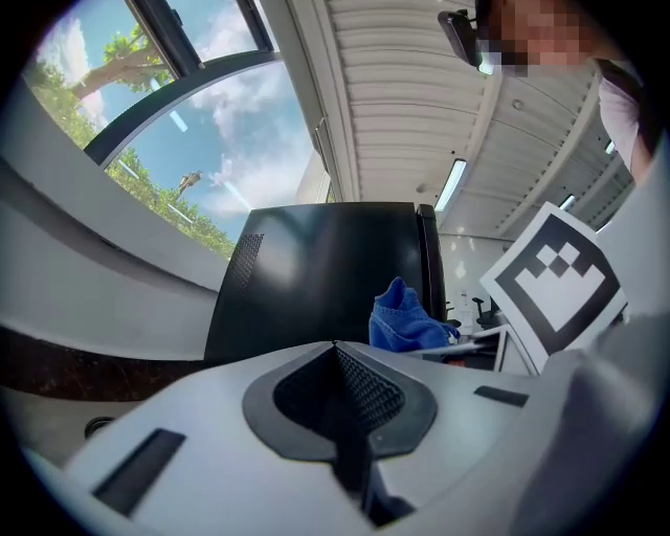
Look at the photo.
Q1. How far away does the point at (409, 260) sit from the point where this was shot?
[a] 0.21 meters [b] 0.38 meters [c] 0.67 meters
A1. [a] 0.21 meters

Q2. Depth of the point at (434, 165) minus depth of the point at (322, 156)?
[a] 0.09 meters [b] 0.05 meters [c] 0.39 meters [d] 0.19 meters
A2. [c] 0.39 meters

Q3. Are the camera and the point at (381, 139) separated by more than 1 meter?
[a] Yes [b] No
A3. [a] Yes

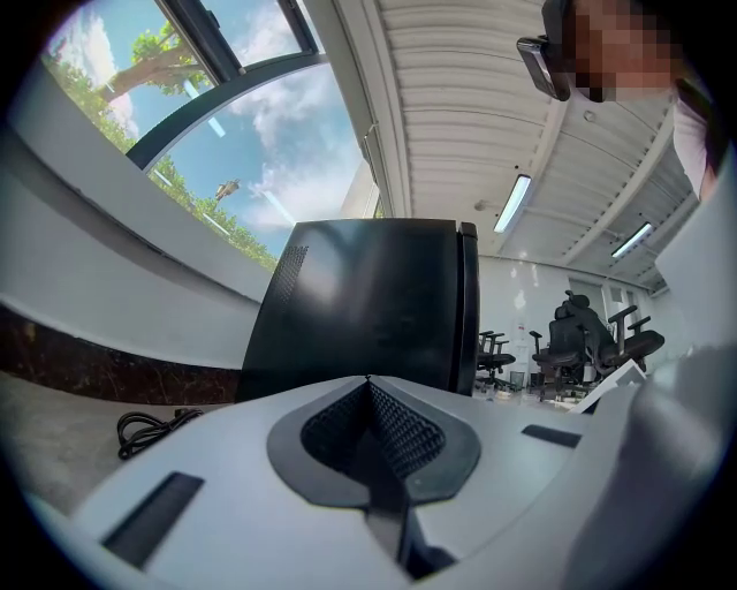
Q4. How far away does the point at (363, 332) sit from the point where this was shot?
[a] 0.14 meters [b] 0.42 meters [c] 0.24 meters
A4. [c] 0.24 meters

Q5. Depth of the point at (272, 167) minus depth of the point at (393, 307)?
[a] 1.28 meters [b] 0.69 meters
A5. [b] 0.69 meters

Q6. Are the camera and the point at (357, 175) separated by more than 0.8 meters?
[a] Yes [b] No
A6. [a] Yes

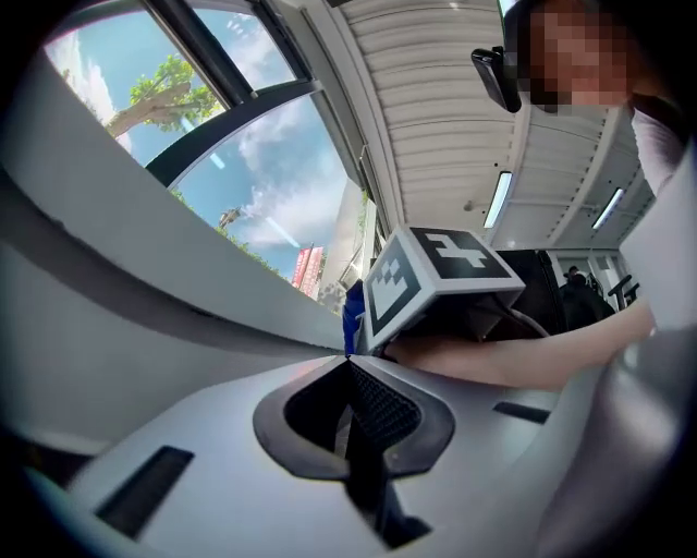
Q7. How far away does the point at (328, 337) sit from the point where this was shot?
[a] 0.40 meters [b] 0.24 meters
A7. [a] 0.40 meters

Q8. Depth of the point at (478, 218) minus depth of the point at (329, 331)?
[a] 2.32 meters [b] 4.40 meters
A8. [a] 2.32 meters

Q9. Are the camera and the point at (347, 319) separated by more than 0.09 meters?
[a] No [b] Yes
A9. [b] Yes

